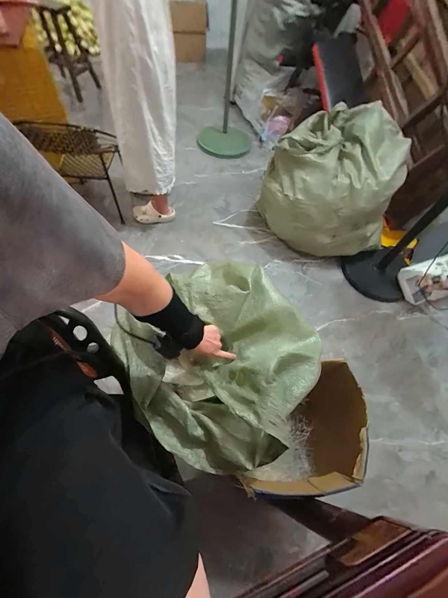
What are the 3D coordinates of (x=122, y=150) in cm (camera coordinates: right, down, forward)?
(-45.3, -65.8, 119.4)

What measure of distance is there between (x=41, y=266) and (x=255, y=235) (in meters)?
1.50

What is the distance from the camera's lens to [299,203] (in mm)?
1278

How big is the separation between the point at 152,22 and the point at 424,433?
6.302 feet

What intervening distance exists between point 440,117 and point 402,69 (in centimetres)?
34.3

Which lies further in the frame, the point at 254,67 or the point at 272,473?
the point at 254,67

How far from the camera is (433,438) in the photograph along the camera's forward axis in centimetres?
107.9

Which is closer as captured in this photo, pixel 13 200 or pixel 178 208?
pixel 13 200

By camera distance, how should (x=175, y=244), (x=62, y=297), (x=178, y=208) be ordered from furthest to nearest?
(x=178, y=208), (x=175, y=244), (x=62, y=297)

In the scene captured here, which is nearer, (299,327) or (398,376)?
(299,327)

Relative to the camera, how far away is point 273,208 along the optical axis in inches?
56.59

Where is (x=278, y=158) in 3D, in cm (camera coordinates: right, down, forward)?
(27.9, -70.1, 133.5)

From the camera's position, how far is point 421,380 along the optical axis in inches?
48.11

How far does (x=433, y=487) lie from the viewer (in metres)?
0.95

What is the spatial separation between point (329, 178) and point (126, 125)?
3.016 ft

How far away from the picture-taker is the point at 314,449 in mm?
941

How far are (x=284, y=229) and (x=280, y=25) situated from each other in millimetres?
1519

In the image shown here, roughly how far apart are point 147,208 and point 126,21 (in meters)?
0.74

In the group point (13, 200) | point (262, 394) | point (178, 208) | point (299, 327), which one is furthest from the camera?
point (178, 208)

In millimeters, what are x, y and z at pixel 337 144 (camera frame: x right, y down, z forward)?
(544, -730, 1269)

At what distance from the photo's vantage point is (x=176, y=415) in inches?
22.01

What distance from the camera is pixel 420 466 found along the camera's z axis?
1008mm

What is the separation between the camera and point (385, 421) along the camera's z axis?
112.2cm
